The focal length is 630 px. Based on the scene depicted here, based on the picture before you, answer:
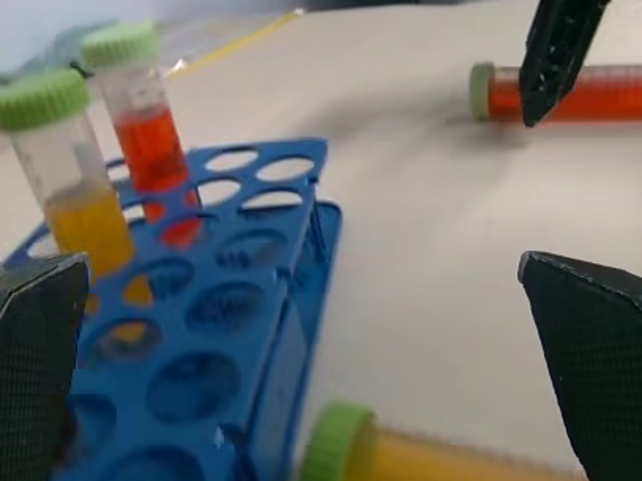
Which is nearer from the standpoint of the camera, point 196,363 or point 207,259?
point 196,363

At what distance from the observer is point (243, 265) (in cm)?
22.6

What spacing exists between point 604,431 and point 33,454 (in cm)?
7.2

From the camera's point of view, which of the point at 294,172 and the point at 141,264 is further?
the point at 294,172

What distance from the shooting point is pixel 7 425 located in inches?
2.60

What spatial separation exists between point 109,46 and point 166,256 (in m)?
0.093

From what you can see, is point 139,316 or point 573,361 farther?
point 139,316

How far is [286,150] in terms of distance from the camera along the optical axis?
304 mm

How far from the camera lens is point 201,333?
19.3 centimetres

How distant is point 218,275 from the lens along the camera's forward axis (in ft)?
0.715

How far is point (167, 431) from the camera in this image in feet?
0.511

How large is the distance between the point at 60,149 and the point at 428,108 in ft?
0.946

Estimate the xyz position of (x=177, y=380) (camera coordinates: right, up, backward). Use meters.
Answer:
(-0.042, -0.041, -0.177)

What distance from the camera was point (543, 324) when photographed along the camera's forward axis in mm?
100

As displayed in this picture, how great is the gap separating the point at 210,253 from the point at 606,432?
0.554ft

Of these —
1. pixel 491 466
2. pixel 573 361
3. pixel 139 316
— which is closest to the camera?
pixel 573 361

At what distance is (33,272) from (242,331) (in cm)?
11.2

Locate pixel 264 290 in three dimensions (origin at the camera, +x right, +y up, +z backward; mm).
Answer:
(-19, -17, -206)

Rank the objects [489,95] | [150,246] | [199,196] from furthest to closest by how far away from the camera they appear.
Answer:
[489,95], [199,196], [150,246]

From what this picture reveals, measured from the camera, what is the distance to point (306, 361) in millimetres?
231

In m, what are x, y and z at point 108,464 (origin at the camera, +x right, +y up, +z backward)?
(-0.053, -0.056, -0.150)

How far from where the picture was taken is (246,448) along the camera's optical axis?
157mm
